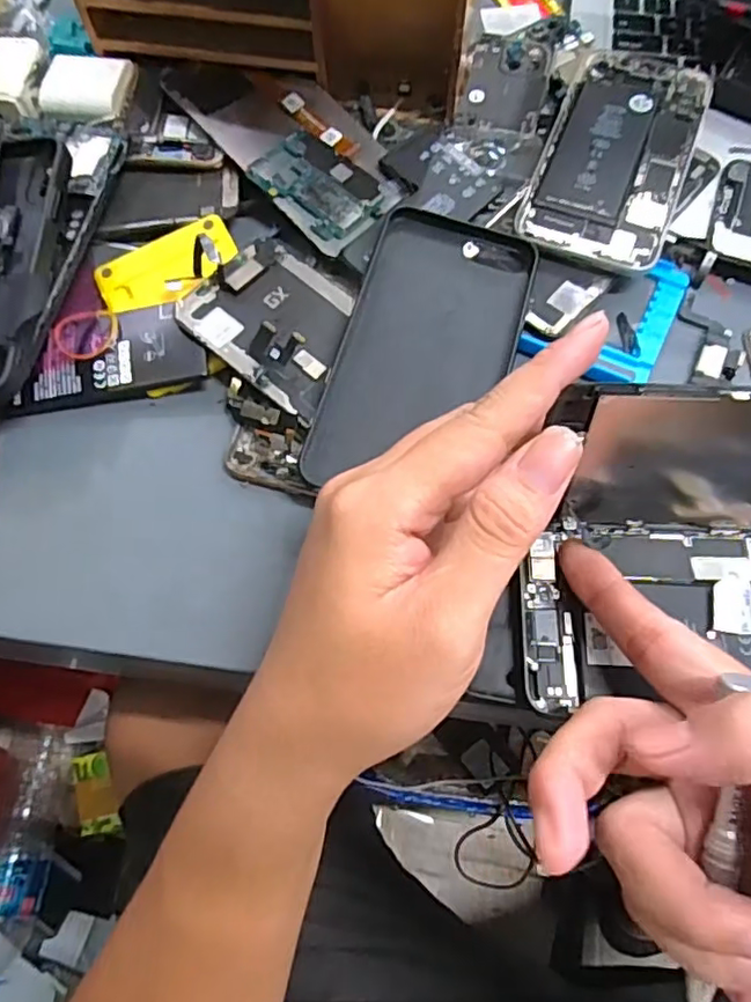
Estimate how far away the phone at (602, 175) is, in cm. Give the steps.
Edge pixels: (648, 54), (578, 259)
Actual span parallel to the image plane: about 11.7 cm
Span in the image = sqrt((648 - 578)^2 + (259 - 54)^2) = 217 px
Focal length: about 670 px
Distance = focal length * actual span / span in the image = 670 * 11.7 / 217 = 36.1 cm
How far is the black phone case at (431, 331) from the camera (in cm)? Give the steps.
Edge pixels: (423, 212), (320, 487)
Actual span parallel to the image plane: about 13.7 cm
Span in the image = sqrt((423 - 320)^2 + (487 - 212)^2) = 294 px
Distance = focal length * actual span / span in the image = 670 * 13.7 / 294 = 31.2 cm
